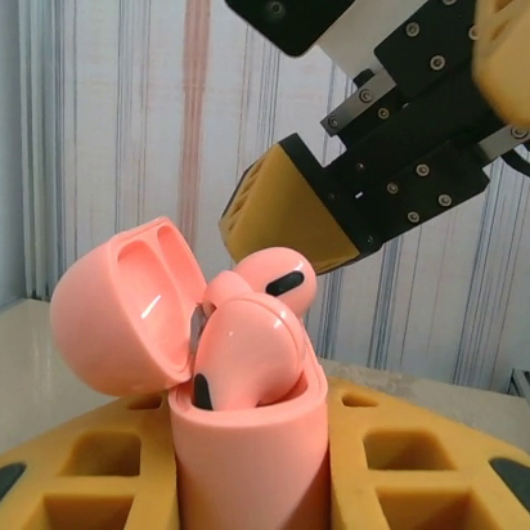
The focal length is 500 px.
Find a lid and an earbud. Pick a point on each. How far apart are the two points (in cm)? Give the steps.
Lid: pixel (126, 301), depth: about 6.0 cm
Earbud: pixel (248, 359), depth: about 6.5 cm
Difference in the image plane: about 1.7 cm
Depth difference = 6.5 - 6.0 = 0.5 cm
Total distance = sqrt(difference in the image plane^2 + depth difference^2) = sqrt(1.7^2 + 0.5^2) = 1.8 cm
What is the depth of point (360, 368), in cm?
64.3
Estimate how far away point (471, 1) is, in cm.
16.1
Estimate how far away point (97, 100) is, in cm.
76.0
